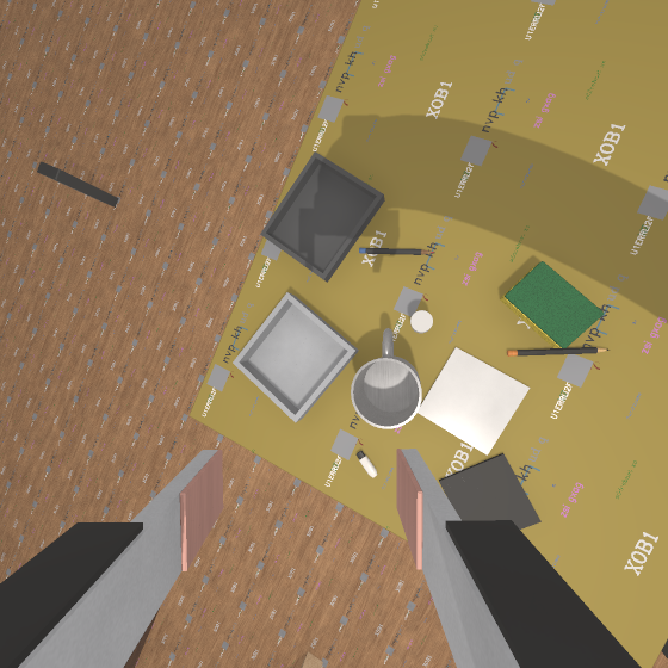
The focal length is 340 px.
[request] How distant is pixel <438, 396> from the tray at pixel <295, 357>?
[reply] 212 millimeters
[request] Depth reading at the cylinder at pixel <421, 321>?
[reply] 434 millimeters
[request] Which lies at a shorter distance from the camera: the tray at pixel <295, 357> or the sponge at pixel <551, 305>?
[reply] the sponge
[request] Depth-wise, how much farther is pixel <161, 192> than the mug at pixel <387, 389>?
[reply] 1148 millimeters
